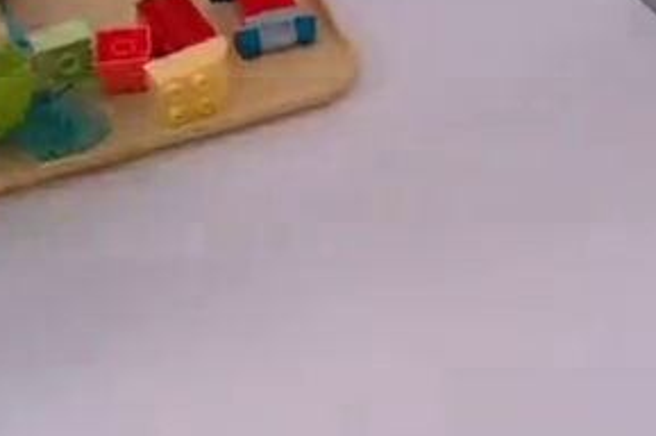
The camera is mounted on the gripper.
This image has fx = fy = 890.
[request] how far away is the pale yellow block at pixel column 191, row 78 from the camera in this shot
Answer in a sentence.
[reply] The distance between the lens and the pale yellow block at pixel column 191, row 78 is 18.8 inches.
